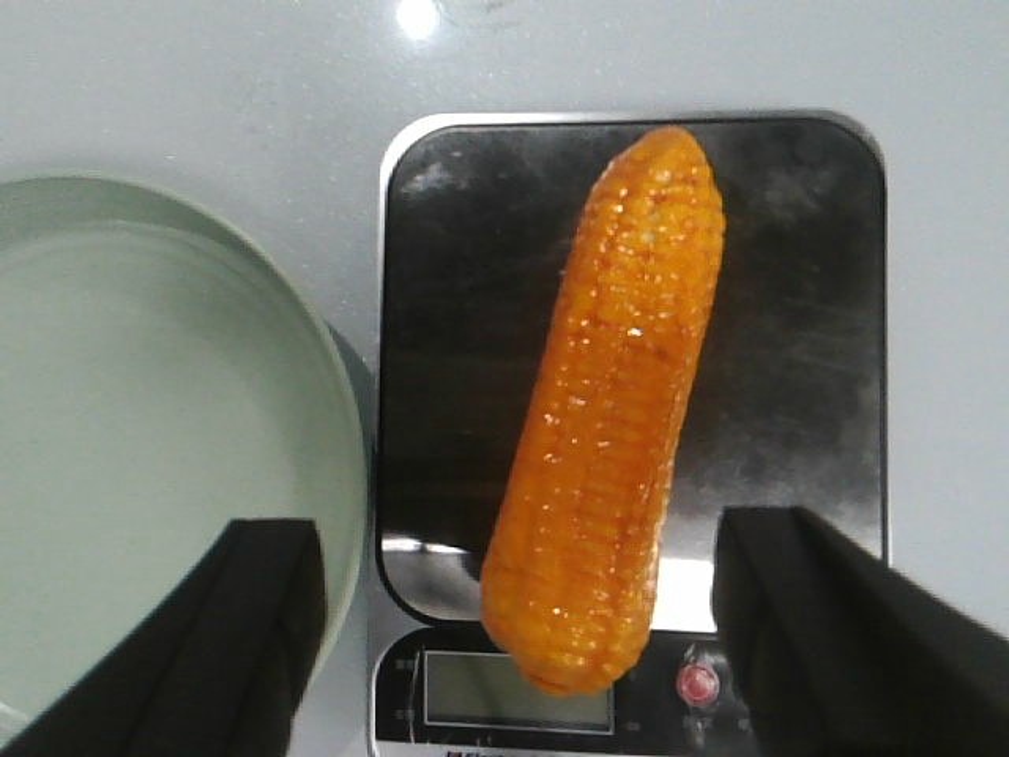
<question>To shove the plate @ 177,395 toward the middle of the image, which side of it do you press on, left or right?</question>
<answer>left</answer>
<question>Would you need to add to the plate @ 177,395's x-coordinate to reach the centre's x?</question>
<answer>yes</answer>
